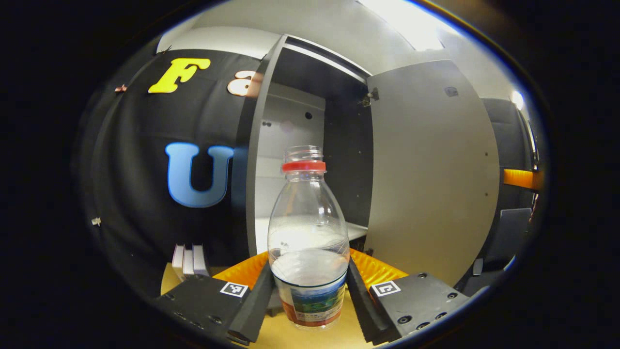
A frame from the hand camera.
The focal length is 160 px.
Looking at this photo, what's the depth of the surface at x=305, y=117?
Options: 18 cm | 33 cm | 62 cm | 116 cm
62 cm
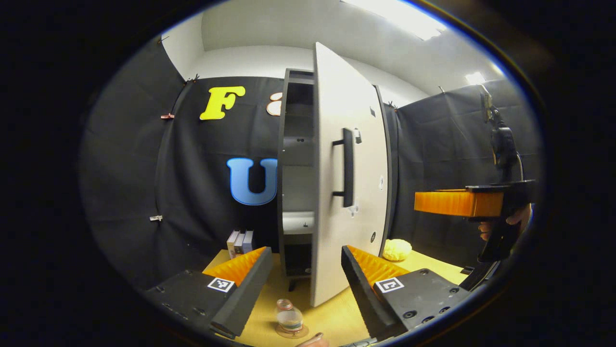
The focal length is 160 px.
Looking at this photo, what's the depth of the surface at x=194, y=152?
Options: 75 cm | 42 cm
75 cm
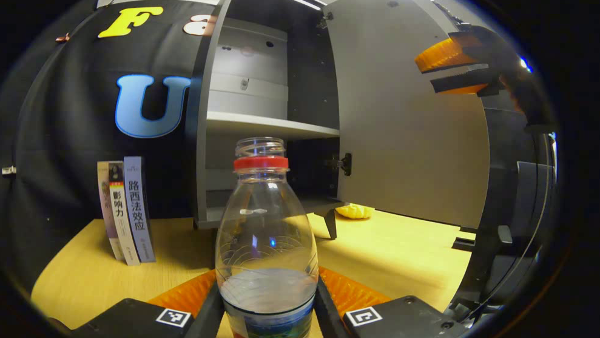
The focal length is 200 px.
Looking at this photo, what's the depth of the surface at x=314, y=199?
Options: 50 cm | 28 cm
50 cm
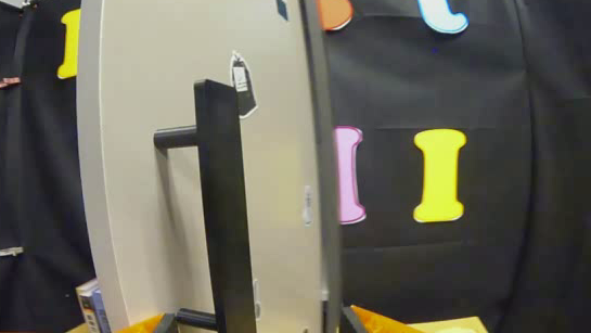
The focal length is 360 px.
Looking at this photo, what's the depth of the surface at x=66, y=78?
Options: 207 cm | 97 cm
97 cm
